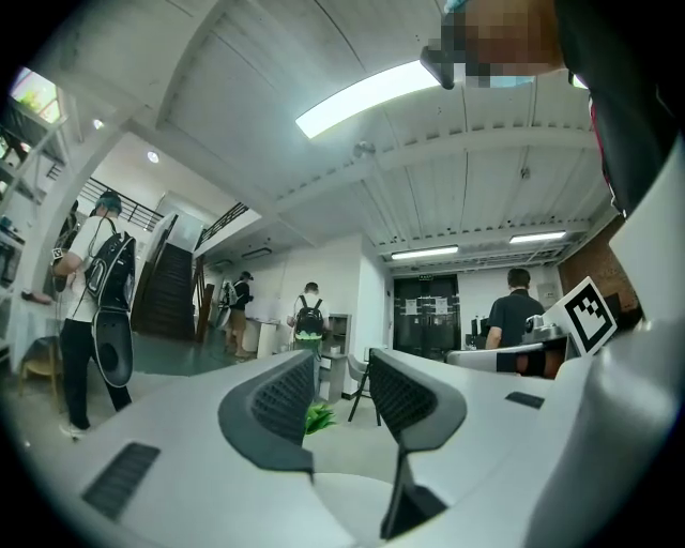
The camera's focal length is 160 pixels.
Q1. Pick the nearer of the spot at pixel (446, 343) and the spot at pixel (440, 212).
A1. the spot at pixel (440, 212)

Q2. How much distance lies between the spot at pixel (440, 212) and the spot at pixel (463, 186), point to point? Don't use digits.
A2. sixty-three centimetres

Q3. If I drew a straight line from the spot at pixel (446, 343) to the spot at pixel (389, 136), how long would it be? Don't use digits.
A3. five hundred fourteen centimetres

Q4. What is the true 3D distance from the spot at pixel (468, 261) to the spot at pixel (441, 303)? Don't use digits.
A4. one hundred forty-nine centimetres

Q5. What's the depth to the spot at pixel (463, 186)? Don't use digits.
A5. one hundred eighty-two centimetres

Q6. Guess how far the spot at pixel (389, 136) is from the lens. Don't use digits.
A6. one hundred thirty-eight centimetres

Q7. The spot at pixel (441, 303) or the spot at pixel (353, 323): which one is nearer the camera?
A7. the spot at pixel (353, 323)

